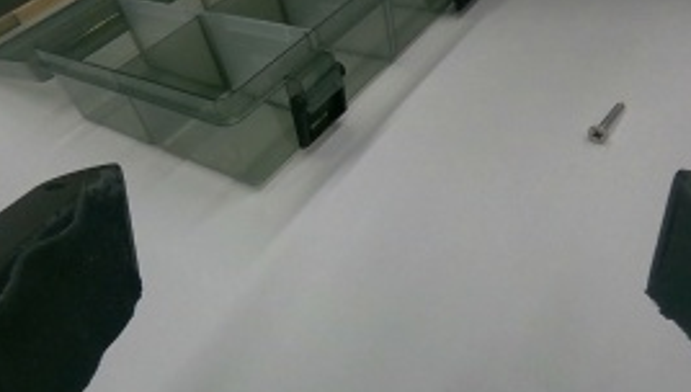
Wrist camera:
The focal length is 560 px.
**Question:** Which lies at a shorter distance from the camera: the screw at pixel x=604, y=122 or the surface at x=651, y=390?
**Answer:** The surface at x=651, y=390

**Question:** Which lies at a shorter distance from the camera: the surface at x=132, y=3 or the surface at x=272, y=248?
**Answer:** The surface at x=272, y=248

